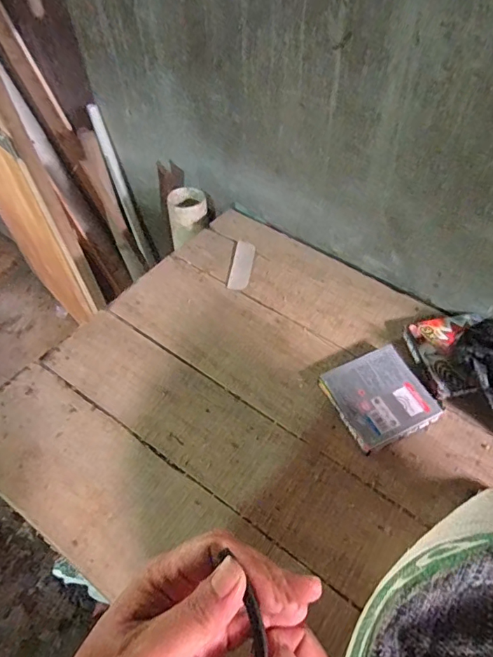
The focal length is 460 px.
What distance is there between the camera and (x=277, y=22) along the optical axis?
26.96 inches

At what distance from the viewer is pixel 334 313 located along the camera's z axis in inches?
33.30

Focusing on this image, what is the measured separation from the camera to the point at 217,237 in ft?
3.136

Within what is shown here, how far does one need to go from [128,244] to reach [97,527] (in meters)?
0.870

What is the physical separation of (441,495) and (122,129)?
40.01 inches

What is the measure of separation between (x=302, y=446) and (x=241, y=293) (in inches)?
12.47

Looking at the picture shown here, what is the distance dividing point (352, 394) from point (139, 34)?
76.5cm

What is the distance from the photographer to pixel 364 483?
649 millimetres

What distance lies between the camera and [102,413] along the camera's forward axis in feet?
2.342

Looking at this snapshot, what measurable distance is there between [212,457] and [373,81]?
23.08 inches

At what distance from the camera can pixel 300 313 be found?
2.756 feet

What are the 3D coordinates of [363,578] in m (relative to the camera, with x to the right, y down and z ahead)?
(0.146, 0.312, 0.576)

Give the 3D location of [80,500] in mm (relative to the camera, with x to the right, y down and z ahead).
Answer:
(-227, 235, 631)

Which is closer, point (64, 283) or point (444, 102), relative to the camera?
point (444, 102)

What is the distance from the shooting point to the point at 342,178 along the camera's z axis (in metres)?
0.804

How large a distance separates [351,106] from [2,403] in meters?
0.706

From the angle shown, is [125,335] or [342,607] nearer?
[342,607]

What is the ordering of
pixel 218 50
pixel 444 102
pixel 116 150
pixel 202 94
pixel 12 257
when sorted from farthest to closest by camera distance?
pixel 12 257
pixel 116 150
pixel 202 94
pixel 218 50
pixel 444 102

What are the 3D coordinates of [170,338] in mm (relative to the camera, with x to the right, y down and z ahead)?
(-132, 18, 803)

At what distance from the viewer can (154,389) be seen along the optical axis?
74.2 centimetres

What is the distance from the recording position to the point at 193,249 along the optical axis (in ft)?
3.087

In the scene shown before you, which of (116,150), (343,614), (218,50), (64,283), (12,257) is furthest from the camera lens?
(12,257)
